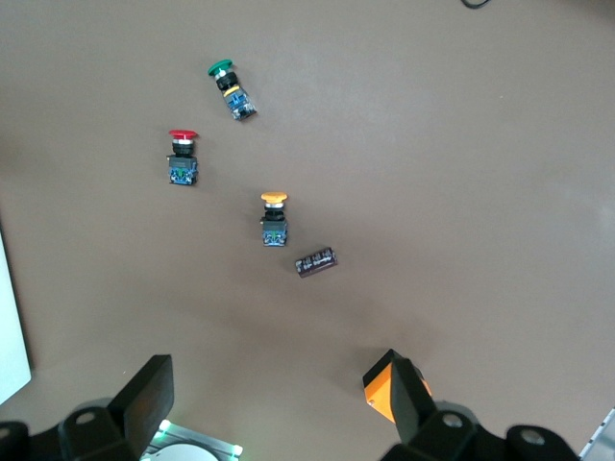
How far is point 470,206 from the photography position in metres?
0.57

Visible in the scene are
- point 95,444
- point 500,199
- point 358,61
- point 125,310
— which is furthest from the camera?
point 125,310

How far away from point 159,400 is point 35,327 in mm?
660

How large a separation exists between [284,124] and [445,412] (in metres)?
0.50

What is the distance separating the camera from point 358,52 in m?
0.53

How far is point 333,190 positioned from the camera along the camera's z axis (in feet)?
1.88

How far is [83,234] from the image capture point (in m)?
0.60

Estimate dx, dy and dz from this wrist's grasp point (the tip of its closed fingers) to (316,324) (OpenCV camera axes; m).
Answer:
(0.022, 0.095, 0.459)

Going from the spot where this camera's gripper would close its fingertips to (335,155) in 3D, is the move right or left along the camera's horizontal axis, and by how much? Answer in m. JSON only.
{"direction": "right", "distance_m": 0.050}

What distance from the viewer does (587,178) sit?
0.56 meters

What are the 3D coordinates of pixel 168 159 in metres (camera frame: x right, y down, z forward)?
(-0.216, -0.110, 0.566)

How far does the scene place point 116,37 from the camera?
52.8 centimetres

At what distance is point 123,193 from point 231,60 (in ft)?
0.86

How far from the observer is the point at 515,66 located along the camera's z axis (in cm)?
52.5

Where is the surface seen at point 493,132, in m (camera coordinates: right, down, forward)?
(0.271, -0.148, 0.546)

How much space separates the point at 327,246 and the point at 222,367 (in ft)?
0.93

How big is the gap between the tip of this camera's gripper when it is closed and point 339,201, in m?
0.43

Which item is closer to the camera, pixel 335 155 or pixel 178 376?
pixel 335 155

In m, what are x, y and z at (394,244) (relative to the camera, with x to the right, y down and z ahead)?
(0.134, 0.020, 0.589)

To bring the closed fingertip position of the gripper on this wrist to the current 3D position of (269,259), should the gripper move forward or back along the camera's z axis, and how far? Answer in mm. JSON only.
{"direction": "forward", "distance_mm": 435}

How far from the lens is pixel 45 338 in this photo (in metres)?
0.64

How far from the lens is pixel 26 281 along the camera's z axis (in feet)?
2.03

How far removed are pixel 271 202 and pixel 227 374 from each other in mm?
322

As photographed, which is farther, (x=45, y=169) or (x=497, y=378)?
(x=497, y=378)

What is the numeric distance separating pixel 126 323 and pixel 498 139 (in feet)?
2.19

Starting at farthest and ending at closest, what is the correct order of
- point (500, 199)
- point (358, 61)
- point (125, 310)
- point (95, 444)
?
1. point (125, 310)
2. point (500, 199)
3. point (358, 61)
4. point (95, 444)

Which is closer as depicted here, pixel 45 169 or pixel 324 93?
pixel 324 93
